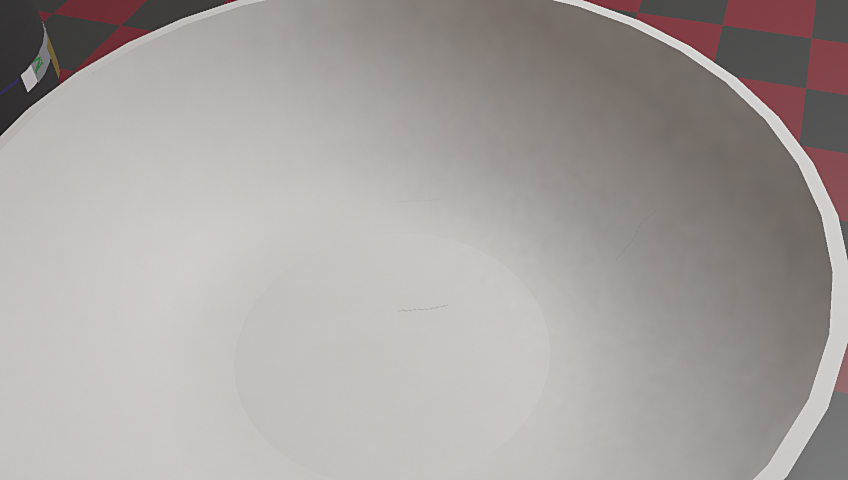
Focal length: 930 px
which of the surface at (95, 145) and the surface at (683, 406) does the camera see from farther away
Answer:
surface at (95, 145)
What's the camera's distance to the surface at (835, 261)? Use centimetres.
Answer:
16.6
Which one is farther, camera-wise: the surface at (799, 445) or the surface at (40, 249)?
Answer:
surface at (40, 249)
